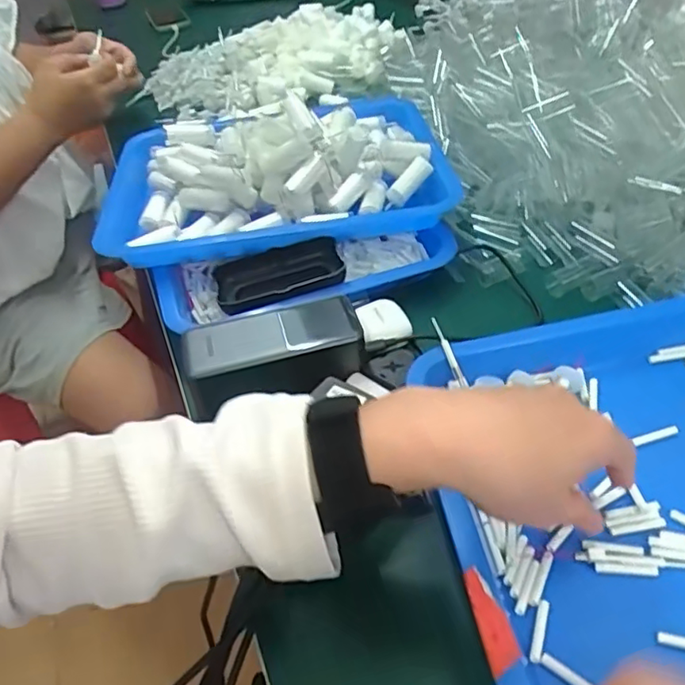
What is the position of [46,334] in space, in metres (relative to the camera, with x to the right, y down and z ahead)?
(-0.405, -0.011, 0.803)

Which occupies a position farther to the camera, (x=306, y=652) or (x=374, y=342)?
(x=374, y=342)

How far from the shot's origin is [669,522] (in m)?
0.326

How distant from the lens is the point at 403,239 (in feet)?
1.809

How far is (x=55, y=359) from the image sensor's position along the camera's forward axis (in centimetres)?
80.5

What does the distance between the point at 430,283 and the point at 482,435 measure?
11.29 inches

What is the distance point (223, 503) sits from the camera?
0.239 meters

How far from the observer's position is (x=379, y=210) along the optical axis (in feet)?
1.714

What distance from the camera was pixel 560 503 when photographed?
0.268 meters

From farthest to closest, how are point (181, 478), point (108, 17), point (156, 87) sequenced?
point (108, 17)
point (156, 87)
point (181, 478)

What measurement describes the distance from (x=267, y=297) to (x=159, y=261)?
0.115 meters

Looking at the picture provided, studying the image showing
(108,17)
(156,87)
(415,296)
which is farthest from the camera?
(108,17)

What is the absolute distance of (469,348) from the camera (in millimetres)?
436

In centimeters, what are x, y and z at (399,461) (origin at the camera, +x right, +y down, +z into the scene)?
(2.4, 4.9, 24.1)

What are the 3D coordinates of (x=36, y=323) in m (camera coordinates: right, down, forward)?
(-0.417, -0.027, 0.801)

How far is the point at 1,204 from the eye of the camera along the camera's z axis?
699 millimetres

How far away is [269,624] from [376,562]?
71mm

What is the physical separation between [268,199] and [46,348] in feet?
1.504

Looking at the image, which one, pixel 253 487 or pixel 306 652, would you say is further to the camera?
pixel 306 652

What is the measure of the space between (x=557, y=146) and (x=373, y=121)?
0.675 ft

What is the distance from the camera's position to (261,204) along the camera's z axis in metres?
0.545

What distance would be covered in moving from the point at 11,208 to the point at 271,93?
15.07 inches

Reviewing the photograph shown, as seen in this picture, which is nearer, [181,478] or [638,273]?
[181,478]
